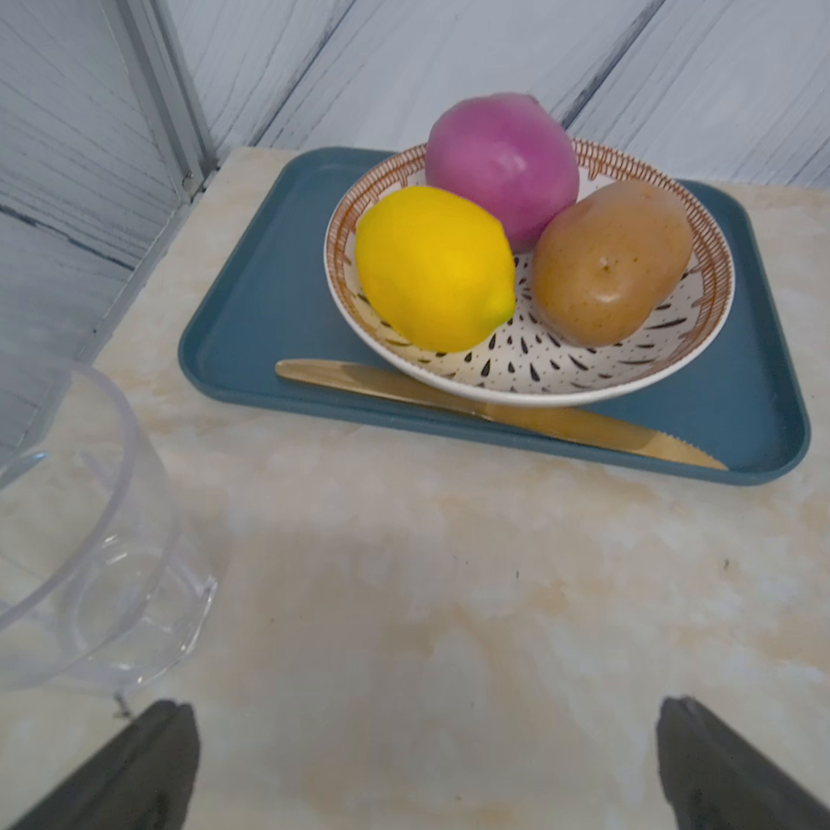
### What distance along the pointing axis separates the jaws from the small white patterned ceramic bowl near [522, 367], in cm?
16.1

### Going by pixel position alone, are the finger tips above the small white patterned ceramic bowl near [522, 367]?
no

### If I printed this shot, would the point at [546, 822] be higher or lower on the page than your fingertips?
lower

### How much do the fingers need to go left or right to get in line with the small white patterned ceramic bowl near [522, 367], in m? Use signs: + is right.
+0.056

